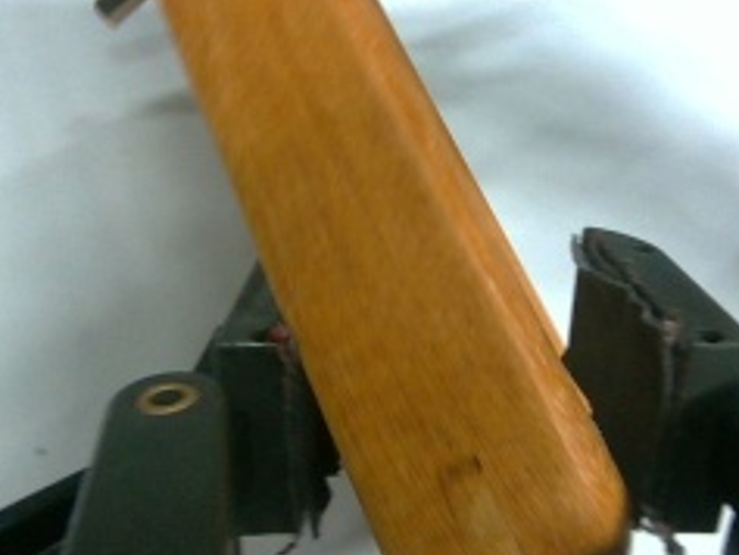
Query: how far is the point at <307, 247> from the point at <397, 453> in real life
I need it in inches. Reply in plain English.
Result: The direct distance between the point at <397, 453> and the point at <307, 247> works out to 1.1 inches.
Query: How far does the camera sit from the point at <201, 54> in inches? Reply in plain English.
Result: The image puts the point at <201, 54> at a depth of 3.7 inches.
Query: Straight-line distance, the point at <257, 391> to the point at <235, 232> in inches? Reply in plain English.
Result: The direct distance between the point at <257, 391> and the point at <235, 232> works out to 4.2 inches.
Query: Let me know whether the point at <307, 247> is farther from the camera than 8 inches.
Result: No
